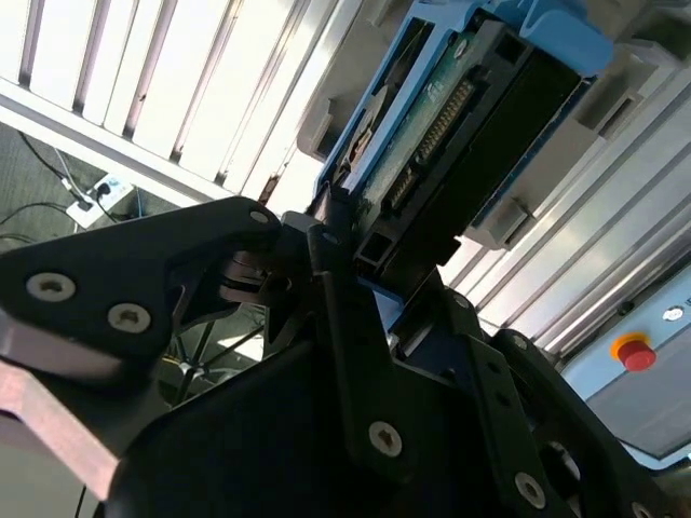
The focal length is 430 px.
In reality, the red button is 26 mm wide.
